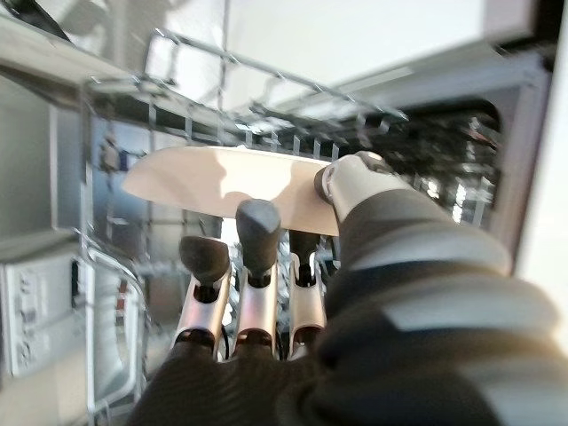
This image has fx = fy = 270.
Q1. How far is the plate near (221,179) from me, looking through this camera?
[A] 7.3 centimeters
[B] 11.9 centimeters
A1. B

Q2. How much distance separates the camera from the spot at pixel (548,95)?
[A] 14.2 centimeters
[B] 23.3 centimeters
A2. B

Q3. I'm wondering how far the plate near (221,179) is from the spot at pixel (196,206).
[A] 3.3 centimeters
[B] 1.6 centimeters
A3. B

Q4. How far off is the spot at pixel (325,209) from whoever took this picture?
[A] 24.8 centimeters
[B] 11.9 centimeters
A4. B

